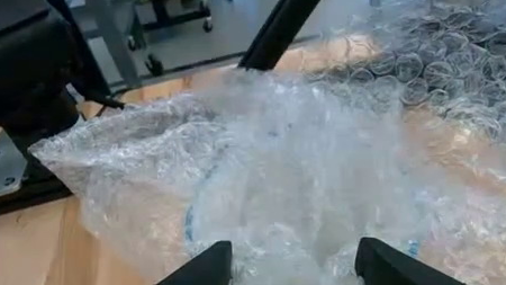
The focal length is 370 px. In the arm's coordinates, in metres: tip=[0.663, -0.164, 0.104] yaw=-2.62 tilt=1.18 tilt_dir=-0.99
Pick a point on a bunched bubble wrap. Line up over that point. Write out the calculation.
Bunched bubble wrap: at (292, 283)
Spot straight below the gripper: (304, 268)
Error right in the image ≈ -0.004 m
Error up in the image ≈ -0.005 m
Image right, in the arm's axes = (cos(yaw), sin(yaw)) = (cos(-2.62), sin(-2.62)) = (-0.867, -0.498)
Image up, in the arm's axes = (-sin(yaw), cos(yaw)) = (0.498, -0.867)
Move = error right * image right + error up * image up = -0.004 * (-0.867, -0.498) + (-0.005) * (0.498, -0.867) = (0.001, 0.006) m
Goal = tip + move = (0.663, -0.164) + (0.001, 0.006) = (0.664, -0.158) m
Length of the move = sqrt(0.001^2 + 0.006^2) = 0.006 m
Already lined up (within 0.02 m)? 0.006 < 0.02, so yes
